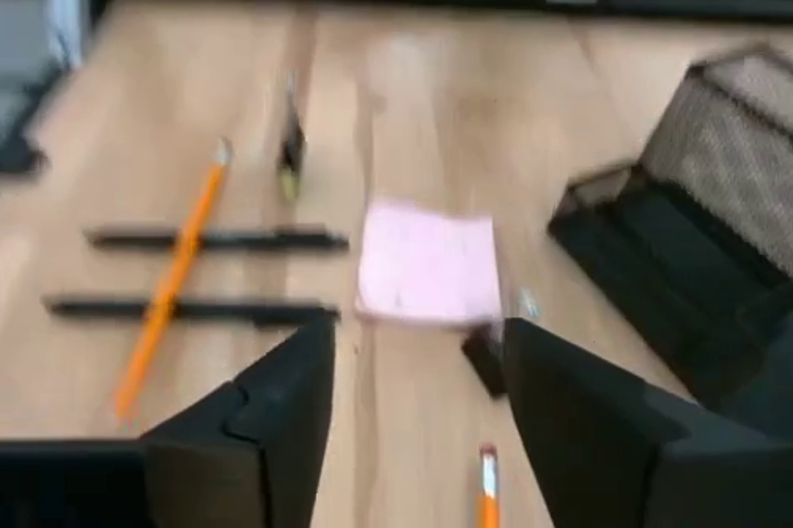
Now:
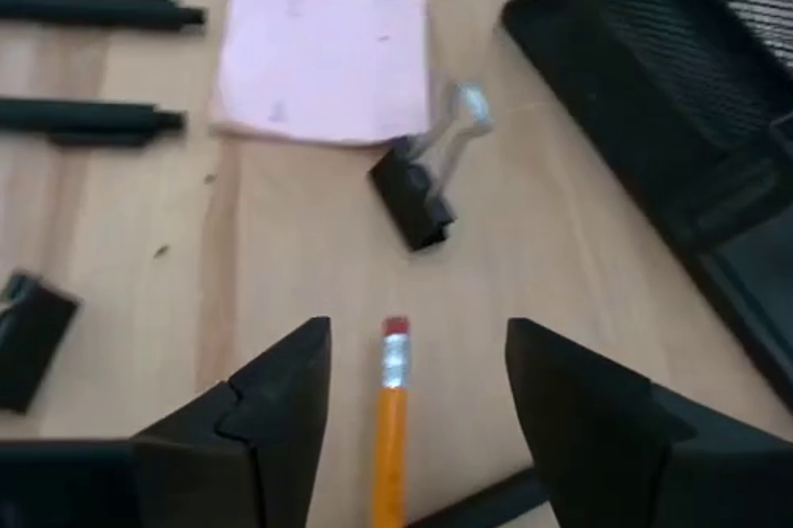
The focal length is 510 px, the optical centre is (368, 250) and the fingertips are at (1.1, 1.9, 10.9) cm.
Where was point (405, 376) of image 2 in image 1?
[496, 487]
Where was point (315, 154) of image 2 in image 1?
[425, 332]
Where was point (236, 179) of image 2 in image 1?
[373, 351]
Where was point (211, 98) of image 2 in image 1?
[355, 294]
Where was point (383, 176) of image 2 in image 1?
[472, 347]
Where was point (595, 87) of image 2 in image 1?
[616, 276]
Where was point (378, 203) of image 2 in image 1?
[470, 366]
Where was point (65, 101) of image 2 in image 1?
[265, 301]
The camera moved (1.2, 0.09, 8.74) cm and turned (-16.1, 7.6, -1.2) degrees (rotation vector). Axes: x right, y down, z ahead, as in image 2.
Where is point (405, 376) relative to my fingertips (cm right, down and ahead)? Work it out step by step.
In image 1: (496, 487)
Lens distortion: too large to triangulate
Depth by eye: about 14.4 cm
Right of the camera = (x - centre x) * depth / focal length = (405 - 368) * 14.4 / 510 = 1.0 cm
Down from the camera = (y - centre y) * depth / focal length = (376 - 250) * 14.4 / 510 = 3.6 cm
From the fingertips = (right, down, depth) - fingertips = (1.0, 3.6, 14.4) - (1.1, 1.9, 10.9) = (-0.1, 1.7, 3.5) cm
Between the fingers? no
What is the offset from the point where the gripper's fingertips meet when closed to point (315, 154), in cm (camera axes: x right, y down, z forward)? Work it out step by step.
In image 1: (425, 332)
Lens distortion: small
With the camera's turn undone = (425, 332) rotated by (16.1, -7.6, 1.2) degrees = (356, 188)
Disparity in x = 356 - 315 = 41 px
Pixels from centre = 356 - 368 = -12 px
Depth = (focal length * move right - pixels from centre * move ahead) / disparity = (510 * 1.2 - (-12) * 8.74) / 41 = (612 - (-104.88)) / 41 = 716.88 / 41 = 17.5 cm
Right of the camera = (x - centre x) * depth / focal length = (315 - 368) * 17.5 / 510 = -1.8 cm
Down from the camera = (y - centre y) * depth / focal length = (154 - 250) * 17.5 / 510 = -3.3 cm
From the fingertips = (right, down, depth) - fingertips = (-1.8, -3.3, 17.5) - (1.1, 1.9, 10.9) = (-2.9, -5.2, 6.6) cm
Between the fingers? no
